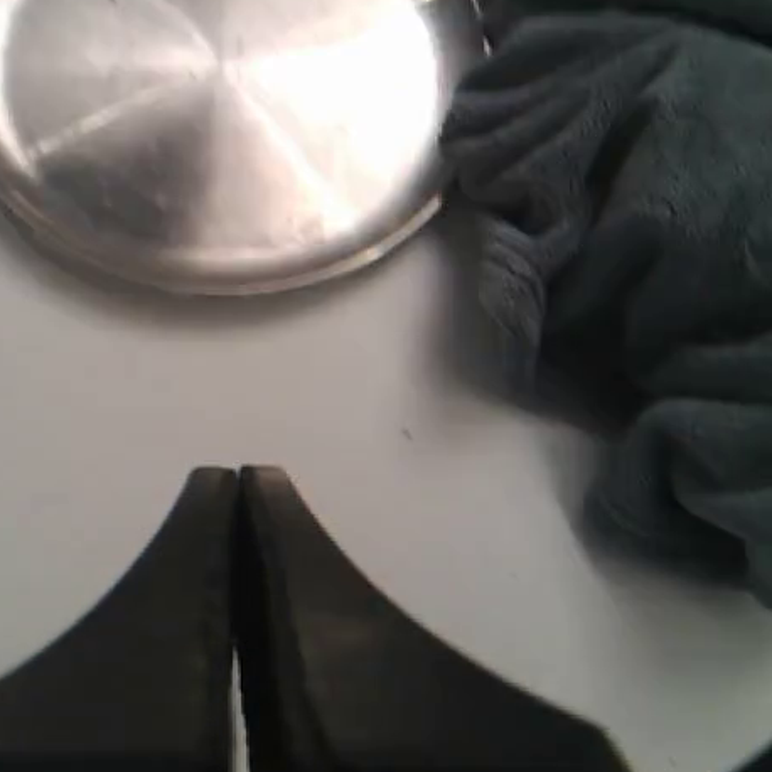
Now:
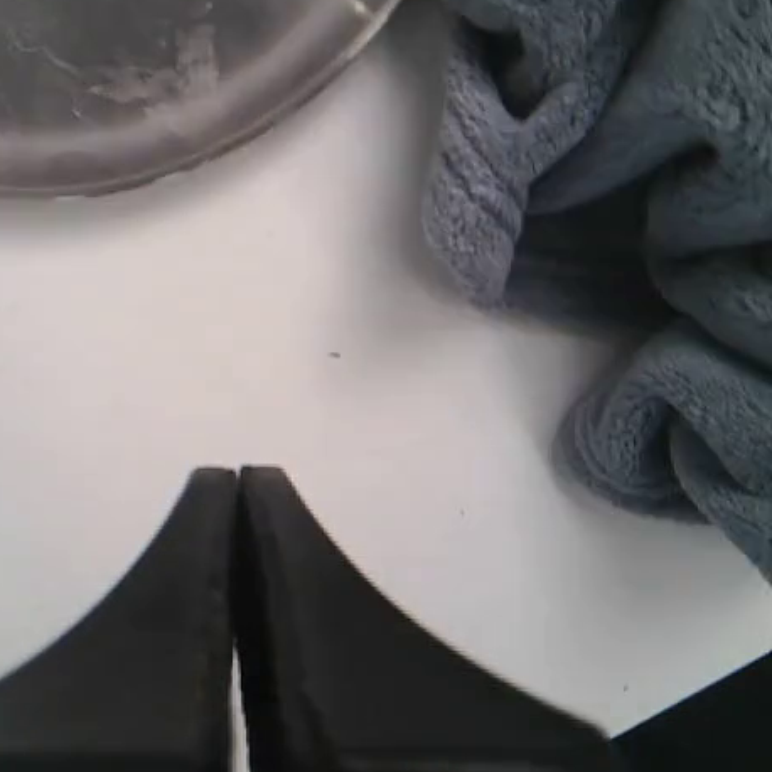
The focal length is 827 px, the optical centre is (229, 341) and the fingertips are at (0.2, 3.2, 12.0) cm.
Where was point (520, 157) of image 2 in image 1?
[542, 253]
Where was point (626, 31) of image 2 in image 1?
[594, 191]
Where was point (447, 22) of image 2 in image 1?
[478, 209]
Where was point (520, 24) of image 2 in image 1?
[528, 188]
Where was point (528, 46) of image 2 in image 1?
[535, 200]
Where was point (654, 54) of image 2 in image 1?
[614, 197]
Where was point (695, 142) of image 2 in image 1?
[648, 241]
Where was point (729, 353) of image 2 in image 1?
[701, 395]
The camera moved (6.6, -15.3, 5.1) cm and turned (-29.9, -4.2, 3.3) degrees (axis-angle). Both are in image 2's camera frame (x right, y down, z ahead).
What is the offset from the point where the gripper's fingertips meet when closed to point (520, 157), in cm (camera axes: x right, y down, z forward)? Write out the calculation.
Match in image 1: (542, 253)
Lens distortion: small
With the camera's turn undone = (542, 253) rotated by (29.9, 4.2, -3.3) degrees = (679, -301)
Shift in y = -301 - 157 = -458 px
Pixels from centre = -301 - 341 = -642 px
Depth = (focal length * move down - pixels from centre * move ahead) / shift = (827 * (-15.3) - (-642) * 5.1) / (-458) = (-12653.1 - (-3274.2)) / (-458) = -9378.9 / (-458) = 20.5 cm
Right of the camera = (x - centre x) * depth / focal length = (520 - 229) * 20.5 / 827 = 7.2 cm
Down from the camera = (y - centre y) * depth / focal length = (157 - 341) * 20.5 / 827 = -4.6 cm
Offset = (right, down, depth) - fingertips = (7.2, -4.6, 20.5) - (0.2, 3.2, 12.0) = (7.0, -7.8, 8.5) cm
Between the fingers? no
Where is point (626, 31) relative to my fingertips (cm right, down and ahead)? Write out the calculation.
Match in image 1: (594, 191)
Lens distortion: small
With the camera's turn undone = (594, 191) rotated by (29.9, 4.2, -3.3) degrees = (769, -414)
Shift in y = -414 - 31 = -445 px
Pixels from centre = -414 - 341 = -755 px
Depth = (focal length * move down - pixels from centre * move ahead) / shift = (827 * (-15.3) - (-755) * 5.1) / (-445) = (-12653.1 - (-3850.5)) / (-445) = -8802.6 / (-445) = 19.8 cm
Right of the camera: about 9.4 cm
Down from the camera: about -7.4 cm
Offset = (right, down, depth) - fingertips = (9.4, -7.4, 19.8) - (0.2, 3.2, 12.0) = (9.2, -10.6, 7.8) cm
Between the fingers? no
